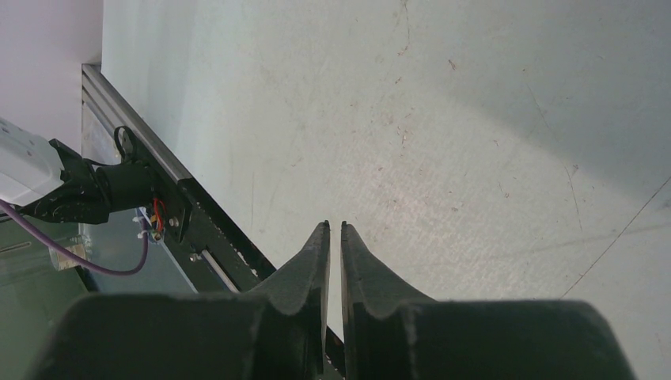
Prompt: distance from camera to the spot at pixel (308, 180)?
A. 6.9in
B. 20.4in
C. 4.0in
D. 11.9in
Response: D.

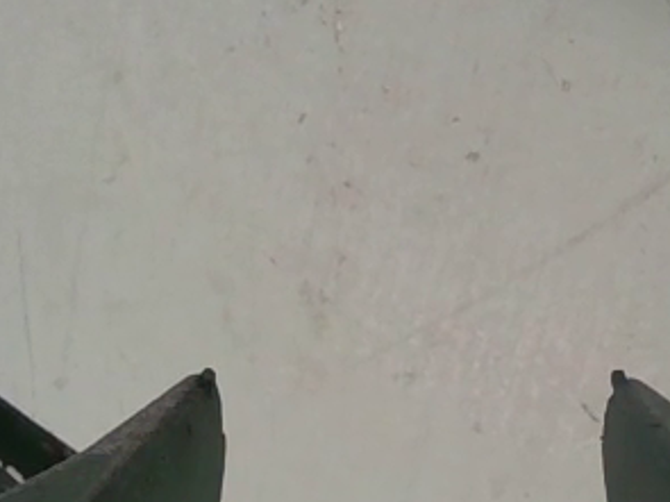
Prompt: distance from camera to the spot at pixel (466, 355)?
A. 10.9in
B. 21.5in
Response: A.

